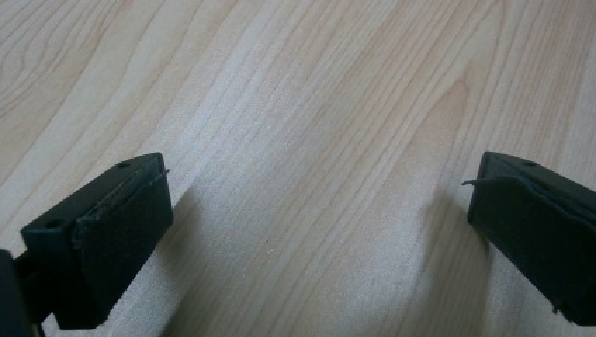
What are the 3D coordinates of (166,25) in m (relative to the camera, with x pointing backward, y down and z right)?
(-0.126, -0.060, -0.055)

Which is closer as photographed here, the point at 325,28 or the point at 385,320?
the point at 385,320

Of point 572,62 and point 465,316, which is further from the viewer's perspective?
point 572,62

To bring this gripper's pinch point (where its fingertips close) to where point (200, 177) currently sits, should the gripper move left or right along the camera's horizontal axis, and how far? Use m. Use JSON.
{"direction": "left", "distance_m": 0.042}

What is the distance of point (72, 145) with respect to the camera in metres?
0.105

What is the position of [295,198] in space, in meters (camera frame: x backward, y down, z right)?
(-0.098, 0.010, -0.001)

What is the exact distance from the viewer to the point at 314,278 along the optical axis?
0.289 ft

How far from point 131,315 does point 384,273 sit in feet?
0.238

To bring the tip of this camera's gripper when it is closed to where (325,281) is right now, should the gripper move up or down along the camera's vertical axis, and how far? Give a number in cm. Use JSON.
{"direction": "down", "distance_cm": 3.1}

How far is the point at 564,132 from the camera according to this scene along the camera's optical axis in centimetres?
10.7

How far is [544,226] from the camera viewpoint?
63 millimetres

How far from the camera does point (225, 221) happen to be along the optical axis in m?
0.095

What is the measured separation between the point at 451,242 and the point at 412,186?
0.80 inches

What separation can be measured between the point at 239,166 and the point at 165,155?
0.085 ft

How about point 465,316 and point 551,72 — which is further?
point 551,72

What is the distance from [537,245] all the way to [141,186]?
0.296 feet

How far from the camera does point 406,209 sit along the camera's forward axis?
0.096 m

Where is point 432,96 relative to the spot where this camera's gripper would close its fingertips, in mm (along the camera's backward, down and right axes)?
(-1, -29, 40)

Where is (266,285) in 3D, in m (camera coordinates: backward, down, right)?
(-0.087, 0.034, -0.009)

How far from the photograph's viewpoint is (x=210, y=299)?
0.086m

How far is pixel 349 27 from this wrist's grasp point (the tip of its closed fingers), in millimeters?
63

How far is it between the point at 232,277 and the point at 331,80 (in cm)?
7.7

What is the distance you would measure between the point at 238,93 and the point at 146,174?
5.0cm

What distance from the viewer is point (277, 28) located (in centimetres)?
12.6

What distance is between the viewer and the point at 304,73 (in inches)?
4.59
